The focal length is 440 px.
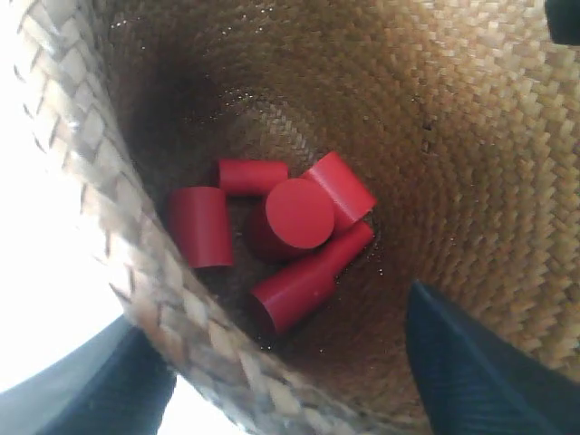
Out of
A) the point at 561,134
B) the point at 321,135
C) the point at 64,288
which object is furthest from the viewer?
the point at 321,135

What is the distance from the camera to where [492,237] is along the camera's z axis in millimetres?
254

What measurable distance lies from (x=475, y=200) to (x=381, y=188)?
0.08 metres

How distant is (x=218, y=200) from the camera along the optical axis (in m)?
0.30

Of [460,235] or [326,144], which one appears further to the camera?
[326,144]

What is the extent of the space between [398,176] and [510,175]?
0.09 m

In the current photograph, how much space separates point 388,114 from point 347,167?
0.05 meters

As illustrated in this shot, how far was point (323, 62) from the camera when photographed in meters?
0.32

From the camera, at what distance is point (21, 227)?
0.30 m

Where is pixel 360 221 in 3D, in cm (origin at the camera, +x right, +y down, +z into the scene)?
(5.5, 1.9, 34.3)

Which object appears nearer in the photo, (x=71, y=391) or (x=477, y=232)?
(x=71, y=391)

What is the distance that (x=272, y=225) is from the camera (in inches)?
11.89

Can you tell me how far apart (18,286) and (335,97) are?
0.25 m

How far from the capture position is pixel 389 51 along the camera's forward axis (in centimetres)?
29.4

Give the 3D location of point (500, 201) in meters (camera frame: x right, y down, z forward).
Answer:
(0.123, 0.002, 0.261)

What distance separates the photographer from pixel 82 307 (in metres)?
0.29

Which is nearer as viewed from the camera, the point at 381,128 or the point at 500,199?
the point at 500,199

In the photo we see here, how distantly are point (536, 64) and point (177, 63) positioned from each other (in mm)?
200

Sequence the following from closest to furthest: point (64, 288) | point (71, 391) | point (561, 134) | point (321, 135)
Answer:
1. point (71, 391)
2. point (561, 134)
3. point (64, 288)
4. point (321, 135)

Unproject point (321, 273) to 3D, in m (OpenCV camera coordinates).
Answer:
(0.023, 0.053, 0.315)

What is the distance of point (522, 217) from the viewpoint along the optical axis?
24.5 centimetres

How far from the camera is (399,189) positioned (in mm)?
332

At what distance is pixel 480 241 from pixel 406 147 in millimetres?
91
